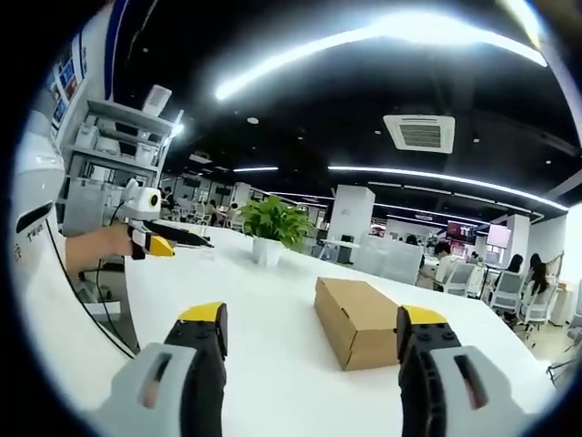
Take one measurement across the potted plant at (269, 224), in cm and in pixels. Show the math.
True size ≈ 28.9 cm
Endpoints: (249, 201), (288, 247)
Size in the image = sqrt((288 - 249)^2 + (247 - 201)^2) = 60 px
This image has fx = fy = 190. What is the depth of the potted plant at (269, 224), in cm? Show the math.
Distance from the camera = focal length * true size / size in the image = 190 * 28.9 / 60 = 91.5 cm
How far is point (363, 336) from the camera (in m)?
0.250
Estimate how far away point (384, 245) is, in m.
1.215
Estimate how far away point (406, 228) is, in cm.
498.9
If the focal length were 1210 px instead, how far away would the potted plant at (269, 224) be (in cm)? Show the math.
Distance from the camera = focal length * true size / size in the image = 1210 * 28.9 / 60 = 582.8 cm
